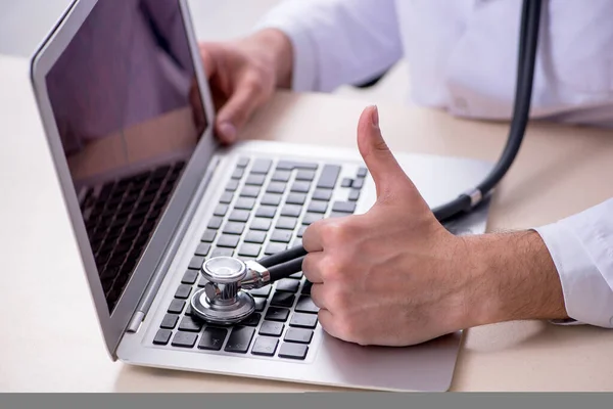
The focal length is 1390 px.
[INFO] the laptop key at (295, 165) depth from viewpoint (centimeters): 102
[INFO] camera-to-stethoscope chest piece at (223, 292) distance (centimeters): 86
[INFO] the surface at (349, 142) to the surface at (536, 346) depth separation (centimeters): 22
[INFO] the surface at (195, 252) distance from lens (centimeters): 93
